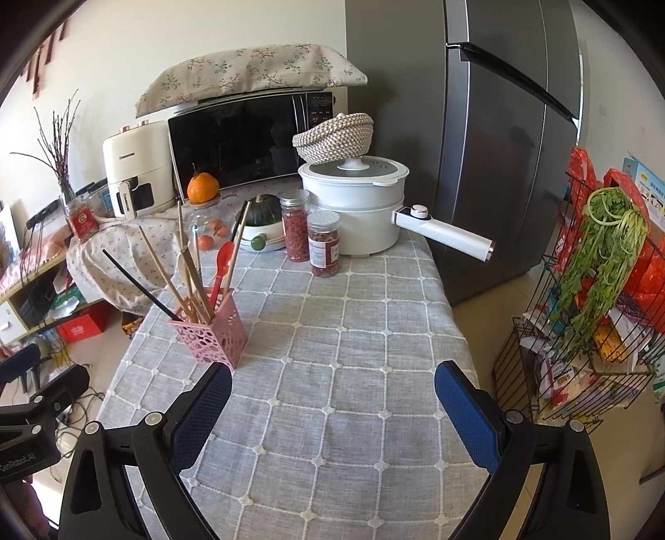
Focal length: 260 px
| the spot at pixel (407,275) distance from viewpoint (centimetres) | 50.0 |
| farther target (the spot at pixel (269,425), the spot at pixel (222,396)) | spot at pixel (269,425) |
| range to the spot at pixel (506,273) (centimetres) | 87.9 |
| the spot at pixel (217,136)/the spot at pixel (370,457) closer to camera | spot at pixel (370,457) |
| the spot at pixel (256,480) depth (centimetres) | 22.6 |
